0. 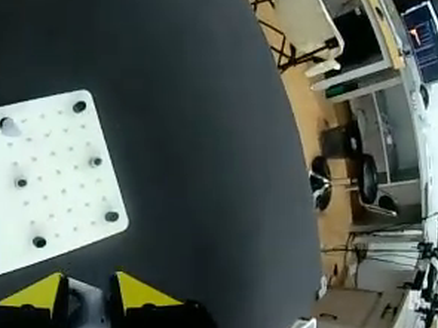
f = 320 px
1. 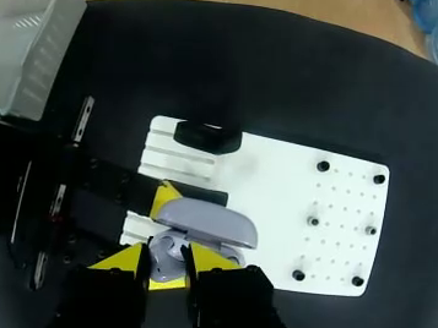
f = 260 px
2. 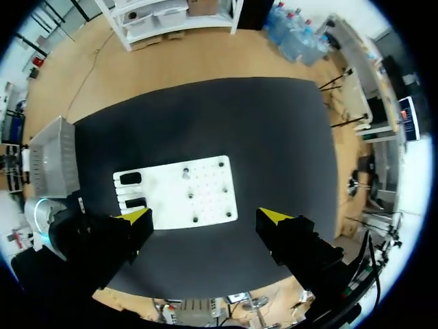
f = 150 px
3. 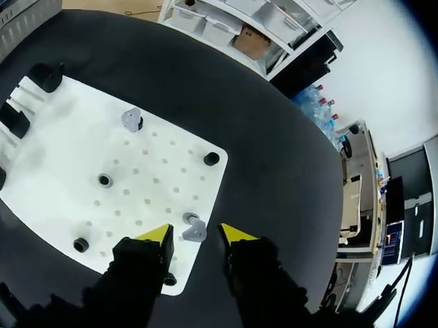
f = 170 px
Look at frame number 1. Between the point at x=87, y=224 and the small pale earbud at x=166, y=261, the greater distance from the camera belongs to the point at x=87, y=224.
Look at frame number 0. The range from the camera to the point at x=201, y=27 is 0.452 m.
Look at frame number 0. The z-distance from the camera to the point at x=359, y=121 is 2.444 m.
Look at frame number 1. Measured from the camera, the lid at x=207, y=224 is 0.116 m away.
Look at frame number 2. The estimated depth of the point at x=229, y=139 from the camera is 0.337 m.
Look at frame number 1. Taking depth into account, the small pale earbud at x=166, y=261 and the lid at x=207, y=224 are 0.026 m apart.
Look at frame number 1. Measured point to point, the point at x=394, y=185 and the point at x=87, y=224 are 0.381 m apart.
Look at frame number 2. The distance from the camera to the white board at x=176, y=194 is 0.323 m.
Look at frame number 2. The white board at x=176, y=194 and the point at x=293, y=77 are 1.602 m apart.
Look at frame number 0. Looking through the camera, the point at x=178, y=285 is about 0.368 m away.
